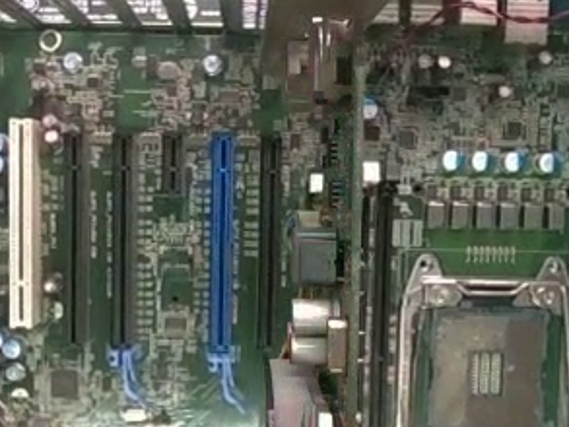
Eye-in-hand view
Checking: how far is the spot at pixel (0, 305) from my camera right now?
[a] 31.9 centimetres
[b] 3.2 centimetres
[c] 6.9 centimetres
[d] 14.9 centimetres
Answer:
[a] 31.9 centimetres
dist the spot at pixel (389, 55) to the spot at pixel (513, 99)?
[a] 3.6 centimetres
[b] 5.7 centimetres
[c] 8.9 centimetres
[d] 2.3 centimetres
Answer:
[b] 5.7 centimetres
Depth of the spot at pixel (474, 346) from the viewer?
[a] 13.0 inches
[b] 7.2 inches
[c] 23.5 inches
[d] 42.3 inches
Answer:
[a] 13.0 inches
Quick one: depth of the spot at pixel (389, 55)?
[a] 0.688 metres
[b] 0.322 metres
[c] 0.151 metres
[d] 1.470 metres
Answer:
[b] 0.322 metres
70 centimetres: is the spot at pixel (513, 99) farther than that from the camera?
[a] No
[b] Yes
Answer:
[a] No
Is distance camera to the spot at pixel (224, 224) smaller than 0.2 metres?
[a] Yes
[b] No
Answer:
[b] No
